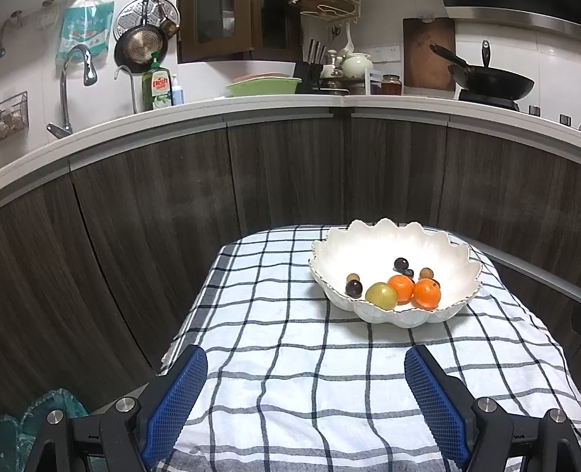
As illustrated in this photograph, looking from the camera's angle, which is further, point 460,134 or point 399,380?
point 460,134

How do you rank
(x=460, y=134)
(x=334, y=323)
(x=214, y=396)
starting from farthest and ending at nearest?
(x=460, y=134) > (x=334, y=323) > (x=214, y=396)

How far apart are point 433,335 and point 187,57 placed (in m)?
1.32

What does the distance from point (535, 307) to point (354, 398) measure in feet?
2.22

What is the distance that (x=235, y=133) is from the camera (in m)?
0.69

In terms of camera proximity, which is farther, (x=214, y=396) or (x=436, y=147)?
(x=436, y=147)

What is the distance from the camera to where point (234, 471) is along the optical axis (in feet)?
0.61

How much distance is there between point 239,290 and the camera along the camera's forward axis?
0.47 meters

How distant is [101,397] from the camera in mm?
580

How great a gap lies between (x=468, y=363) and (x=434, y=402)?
296 mm

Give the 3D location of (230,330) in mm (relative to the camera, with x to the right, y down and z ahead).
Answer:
(-89, 135, 380)

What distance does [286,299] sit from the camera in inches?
17.46

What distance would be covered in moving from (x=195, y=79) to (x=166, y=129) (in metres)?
0.66

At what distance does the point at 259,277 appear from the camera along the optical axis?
19.79 inches

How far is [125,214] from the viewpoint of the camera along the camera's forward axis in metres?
0.56

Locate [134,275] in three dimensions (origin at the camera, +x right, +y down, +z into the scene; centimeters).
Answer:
(-38.7, 8.7, 60.9)

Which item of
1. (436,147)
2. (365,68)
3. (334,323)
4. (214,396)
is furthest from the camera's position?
(365,68)

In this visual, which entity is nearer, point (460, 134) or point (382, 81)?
point (460, 134)

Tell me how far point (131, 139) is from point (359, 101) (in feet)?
2.21

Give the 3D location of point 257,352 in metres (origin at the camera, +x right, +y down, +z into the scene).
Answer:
(-0.044, 0.151, 0.342)

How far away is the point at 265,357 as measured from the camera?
0.33 m

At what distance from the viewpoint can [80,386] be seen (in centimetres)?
53.2

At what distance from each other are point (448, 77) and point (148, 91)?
1243mm
